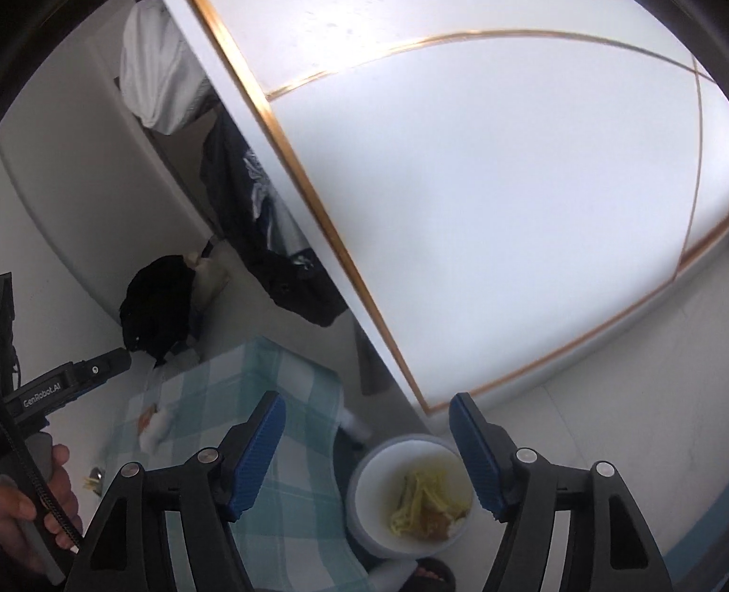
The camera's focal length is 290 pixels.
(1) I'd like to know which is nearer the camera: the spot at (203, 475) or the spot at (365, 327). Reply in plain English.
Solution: The spot at (203, 475), by the look of it.
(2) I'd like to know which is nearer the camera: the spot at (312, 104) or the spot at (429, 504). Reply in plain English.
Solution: The spot at (312, 104), by the look of it.
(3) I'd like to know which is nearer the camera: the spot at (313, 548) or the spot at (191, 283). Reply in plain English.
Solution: The spot at (313, 548), by the look of it.
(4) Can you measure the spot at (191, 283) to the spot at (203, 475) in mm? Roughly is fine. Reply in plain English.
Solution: Straight line: 1471 mm.
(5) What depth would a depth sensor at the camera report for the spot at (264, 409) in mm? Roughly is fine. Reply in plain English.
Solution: I'd estimate 92 mm.
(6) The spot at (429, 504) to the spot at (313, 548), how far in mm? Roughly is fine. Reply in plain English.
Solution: Around 283 mm, point to point.
